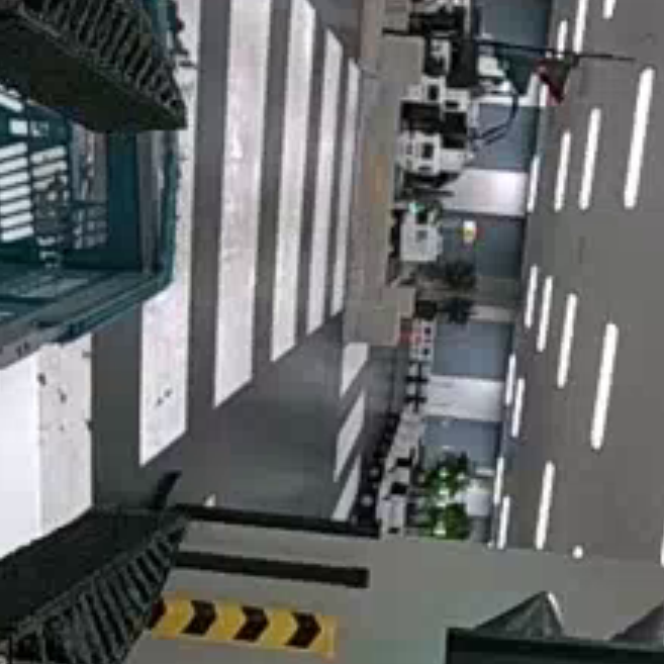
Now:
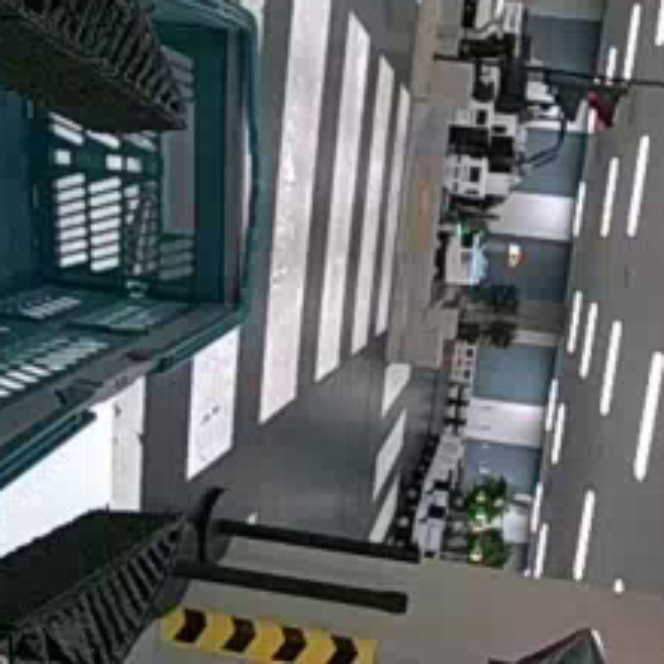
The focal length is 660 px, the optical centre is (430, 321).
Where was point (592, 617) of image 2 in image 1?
[549, 581]
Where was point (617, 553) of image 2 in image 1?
[575, 521]
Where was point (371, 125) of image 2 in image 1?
[320, 102]
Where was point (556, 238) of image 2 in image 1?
[511, 213]
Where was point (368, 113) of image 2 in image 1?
[316, 90]
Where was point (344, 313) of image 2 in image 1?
[298, 293]
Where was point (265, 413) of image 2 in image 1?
[220, 396]
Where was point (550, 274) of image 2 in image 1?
[505, 250]
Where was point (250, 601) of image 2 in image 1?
[209, 584]
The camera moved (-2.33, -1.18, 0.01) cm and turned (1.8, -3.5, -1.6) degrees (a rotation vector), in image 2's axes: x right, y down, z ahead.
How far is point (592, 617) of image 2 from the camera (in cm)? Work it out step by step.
Match in image 1: (549, 581)
Lens distortion: small
Corrected for the turn = (549, 581) rotated by (-1.8, 3.5, 1.6) degrees = (585, 613)
Disparity in x = 585 - 592 = -7 px, too small to triangulate
Estimated depth ≈ 275.9 cm
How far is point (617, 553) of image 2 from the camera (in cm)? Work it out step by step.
Match in image 1: (575, 521)
Lens distortion: small
Corrected for the turn = (575, 521) rotated by (-1.8, 3.5, 1.6) degrees = (614, 552)
Disparity in x = 614 - 617 = -3 px, too small to triangulate
Estimated depth ≈ 698.7 cm
